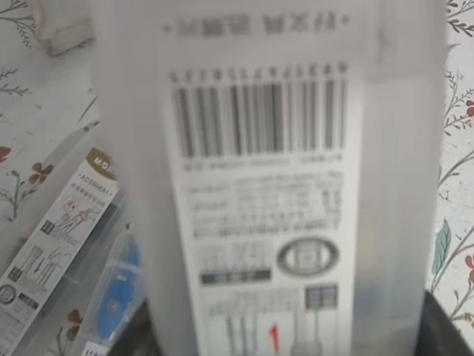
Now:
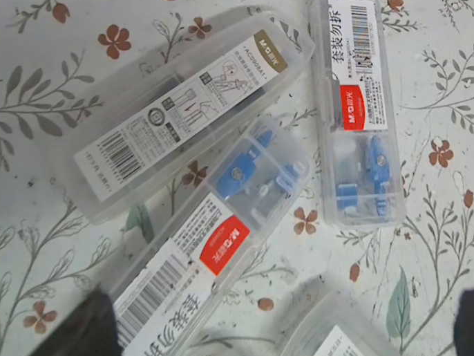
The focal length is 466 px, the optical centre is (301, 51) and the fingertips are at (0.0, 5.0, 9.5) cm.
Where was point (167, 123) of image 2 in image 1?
[20, 295]
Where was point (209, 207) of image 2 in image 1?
out of view
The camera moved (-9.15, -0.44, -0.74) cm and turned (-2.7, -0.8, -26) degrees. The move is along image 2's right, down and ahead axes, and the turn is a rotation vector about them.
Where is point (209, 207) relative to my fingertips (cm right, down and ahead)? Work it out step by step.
In image 1: out of view, so can't triangulate
Estimated depth: about 22.8 cm
Right of the camera: about -4.5 cm
Down from the camera: about 7.2 cm
From the fingertips = (right, down, depth) - fingertips = (-4.5, 7.2, 22.8) - (0.0, 5.0, 9.5) = (-4.5, 2.2, 13.3) cm
Between the fingers? no
